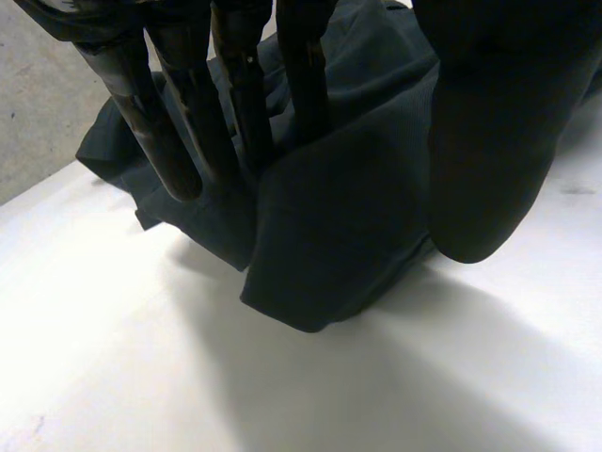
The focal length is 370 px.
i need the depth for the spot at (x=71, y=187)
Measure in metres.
0.543 metres

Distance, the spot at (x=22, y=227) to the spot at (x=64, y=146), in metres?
0.180 metres

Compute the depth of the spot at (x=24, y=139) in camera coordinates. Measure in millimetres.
579 millimetres

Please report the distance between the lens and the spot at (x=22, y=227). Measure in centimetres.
49.3 centimetres

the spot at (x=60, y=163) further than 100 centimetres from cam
no

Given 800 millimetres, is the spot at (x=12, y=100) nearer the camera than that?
yes

